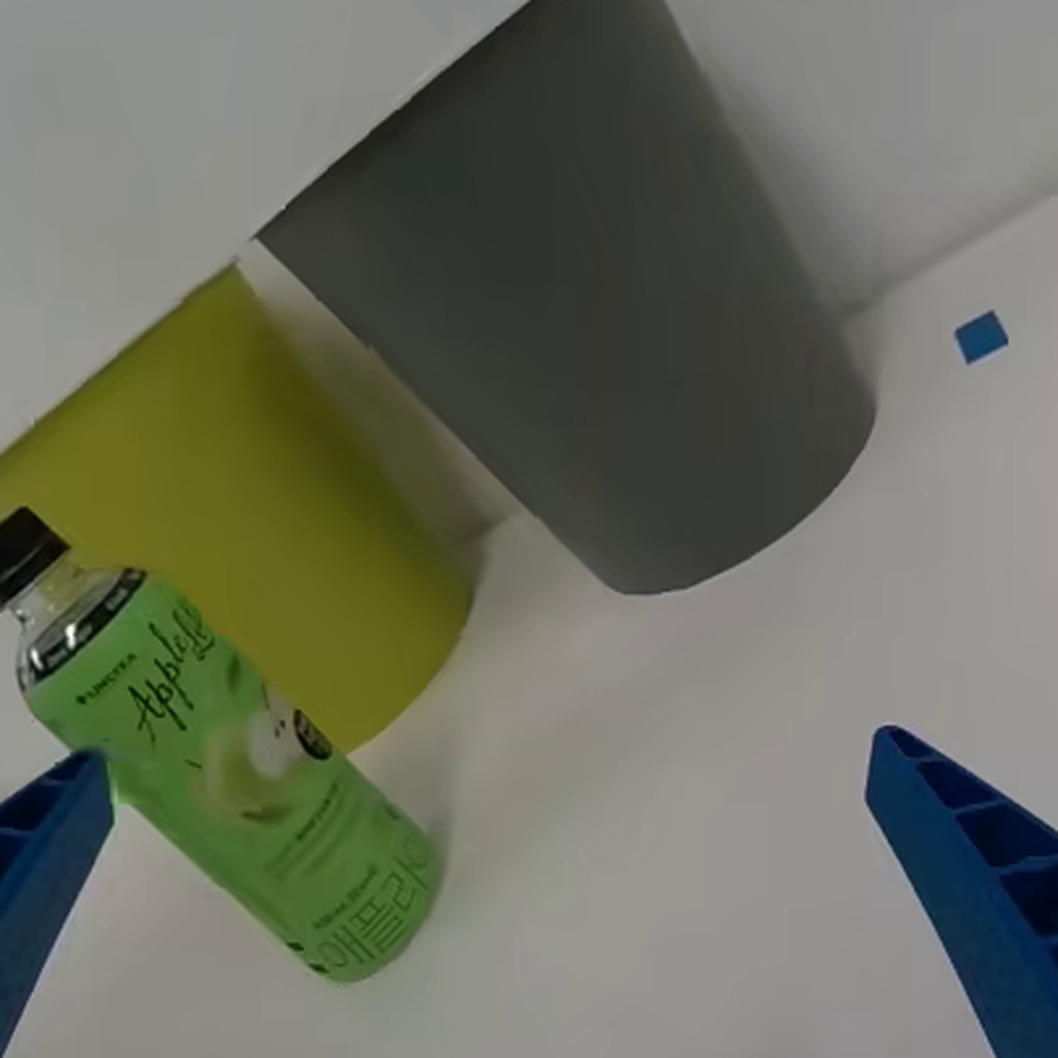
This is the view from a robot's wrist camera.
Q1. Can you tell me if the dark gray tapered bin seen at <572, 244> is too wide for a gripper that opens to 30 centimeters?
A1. no

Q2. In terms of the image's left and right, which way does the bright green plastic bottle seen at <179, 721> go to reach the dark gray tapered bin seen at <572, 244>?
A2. right

